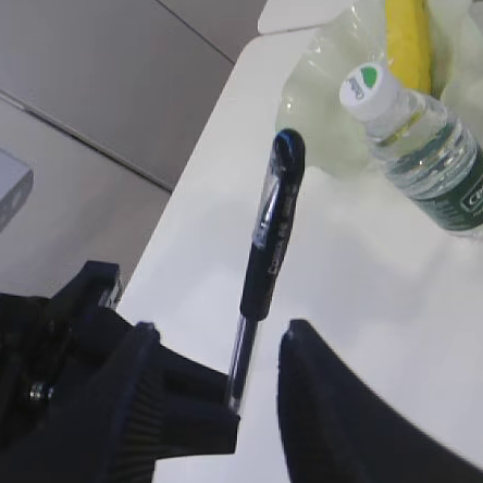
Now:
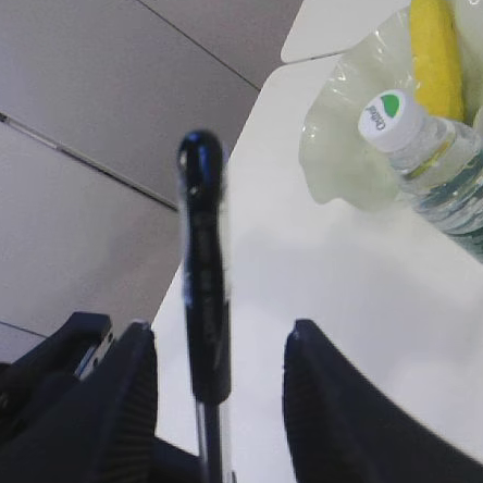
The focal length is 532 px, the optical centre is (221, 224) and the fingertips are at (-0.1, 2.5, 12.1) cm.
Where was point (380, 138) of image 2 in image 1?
[358, 107]
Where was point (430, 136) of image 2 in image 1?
[403, 107]
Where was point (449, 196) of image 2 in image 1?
[417, 164]
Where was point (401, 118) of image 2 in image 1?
[379, 89]
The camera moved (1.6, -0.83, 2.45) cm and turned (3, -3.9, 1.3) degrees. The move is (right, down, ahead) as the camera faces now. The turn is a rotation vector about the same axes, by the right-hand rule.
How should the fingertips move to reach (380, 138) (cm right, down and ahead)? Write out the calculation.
In image 1: (358, 107)
Lens distortion: small, but the shift is too small to rely on once the turn is undone
Estimated depth: about 30.0 cm
Right of the camera = (x - centre x) * depth / focal length = (380 - 221) * 30.0 / 532 = 9.0 cm
Down from the camera = (y - centre y) * depth / focal length = (138 - 224) * 30.0 / 532 = -4.8 cm
Offset = (right, down, depth) - fingertips = (9.0, -4.8, 30.0) - (-0.1, 2.5, 12.1) = (9.1, -7.3, 17.9) cm
If I closed now, would that point be between the fingertips? no
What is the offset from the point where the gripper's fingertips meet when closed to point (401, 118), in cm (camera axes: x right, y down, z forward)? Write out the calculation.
In image 1: (379, 89)
Lens distortion: small
Corrected for the turn = (379, 89) rotated by (-3, 3.9, -1.3) degrees = (414, 112)
Parallax in x = 414 - 401 = 13 px
Pixels from centre = 414 - 221 = 193 px
Depth = (focal length * move right - pixels from centre * move ahead) / parallax = (532 * 1.6 - 193 * 2.45) / 13 = (851.2 - 472.85) / 13 = 378.35 / 13 = 29.1 cm
Right of the camera = (x - centre x) * depth / focal length = (401 - 221) * 29.1 / 532 = 9.8 cm
Down from the camera = (y - centre y) * depth / focal length = (118 - 224) * 29.1 / 532 = -5.8 cm
Offset = (right, down, depth) - fingertips = (9.8, -5.8, 29.1) - (-0.1, 2.5, 12.1) = (9.9, -8.3, 17.0) cm
If I closed now, would that point be between the fingertips? no
